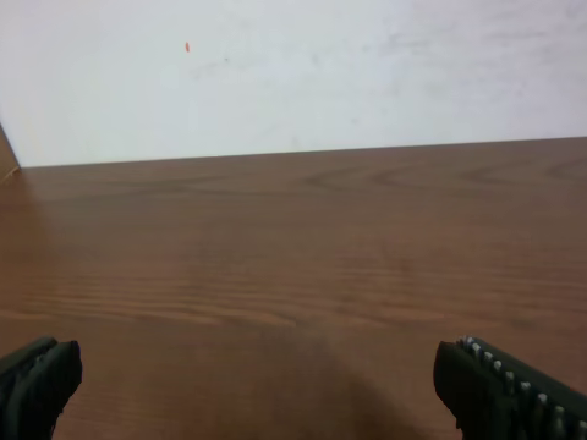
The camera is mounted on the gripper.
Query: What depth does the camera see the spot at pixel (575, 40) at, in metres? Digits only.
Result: 0.52
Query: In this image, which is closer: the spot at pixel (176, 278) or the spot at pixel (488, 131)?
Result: spot at pixel (176, 278)
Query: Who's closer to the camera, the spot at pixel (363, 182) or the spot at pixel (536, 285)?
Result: spot at pixel (536, 285)
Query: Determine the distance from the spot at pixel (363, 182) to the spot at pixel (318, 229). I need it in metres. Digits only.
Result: 0.12
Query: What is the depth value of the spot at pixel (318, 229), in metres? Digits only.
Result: 0.43
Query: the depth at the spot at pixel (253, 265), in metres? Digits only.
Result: 0.39
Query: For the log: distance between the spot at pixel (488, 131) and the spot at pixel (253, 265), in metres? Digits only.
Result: 0.40
